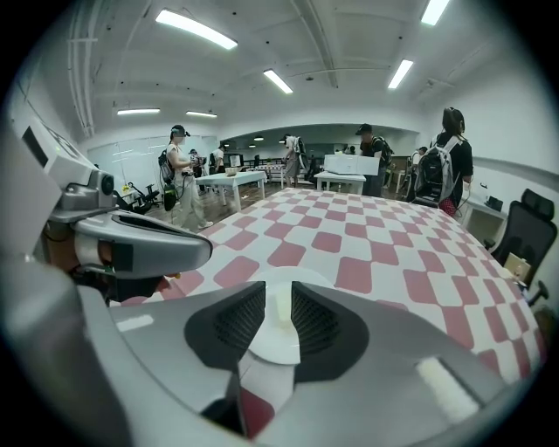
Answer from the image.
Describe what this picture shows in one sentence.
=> A gripper's jaws reach over a white plate on a table with a pink-and-white checkered cloth, while several people, some wearing backpacks, stand by other tables in a bright white room.
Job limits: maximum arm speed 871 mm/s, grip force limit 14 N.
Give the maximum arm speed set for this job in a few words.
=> 871 mm/s
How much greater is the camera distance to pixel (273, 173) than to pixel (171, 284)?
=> ~4.22 metres
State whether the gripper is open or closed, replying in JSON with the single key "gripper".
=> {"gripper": "open"}
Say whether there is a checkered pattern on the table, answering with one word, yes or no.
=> Yes
